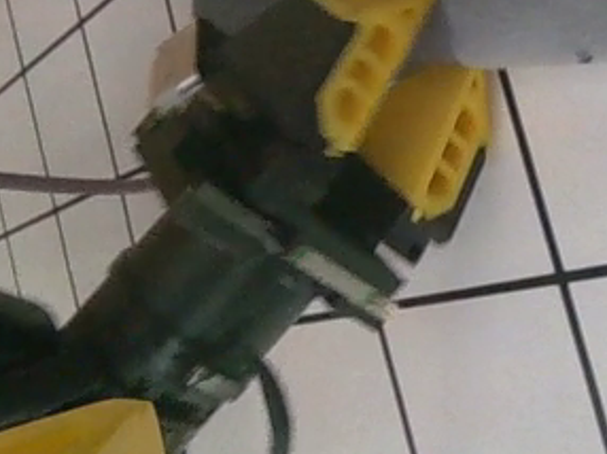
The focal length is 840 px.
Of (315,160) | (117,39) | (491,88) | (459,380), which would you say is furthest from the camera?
(117,39)

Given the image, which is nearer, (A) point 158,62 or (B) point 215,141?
(B) point 215,141

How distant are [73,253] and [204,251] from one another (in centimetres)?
36.5

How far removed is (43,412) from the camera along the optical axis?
0.803 ft

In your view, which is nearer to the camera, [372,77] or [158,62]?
[372,77]

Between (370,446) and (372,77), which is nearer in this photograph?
(372,77)

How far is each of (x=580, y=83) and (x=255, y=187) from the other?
111 mm

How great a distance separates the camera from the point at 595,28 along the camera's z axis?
223 millimetres

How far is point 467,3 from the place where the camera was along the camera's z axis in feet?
0.823

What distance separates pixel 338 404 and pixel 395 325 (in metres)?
0.061

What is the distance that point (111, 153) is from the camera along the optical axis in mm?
525

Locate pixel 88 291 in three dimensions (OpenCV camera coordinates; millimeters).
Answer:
(-141, 41, 588)

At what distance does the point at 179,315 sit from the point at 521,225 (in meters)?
0.120

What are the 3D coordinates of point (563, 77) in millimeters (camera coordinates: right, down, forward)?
(85, -49, 264)

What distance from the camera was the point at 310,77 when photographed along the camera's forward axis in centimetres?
23.5

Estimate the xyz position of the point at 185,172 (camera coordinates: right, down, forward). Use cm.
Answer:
(-3.3, -1.6, 24.2)

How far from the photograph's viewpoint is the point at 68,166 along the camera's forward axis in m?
0.573

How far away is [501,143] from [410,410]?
126 mm

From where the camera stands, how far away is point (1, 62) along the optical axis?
632 millimetres

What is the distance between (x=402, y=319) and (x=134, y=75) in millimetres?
229

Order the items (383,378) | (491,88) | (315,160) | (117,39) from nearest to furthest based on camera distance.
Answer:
(315,160)
(491,88)
(383,378)
(117,39)

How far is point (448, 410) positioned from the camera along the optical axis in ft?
1.110

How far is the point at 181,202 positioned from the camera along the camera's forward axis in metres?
0.234
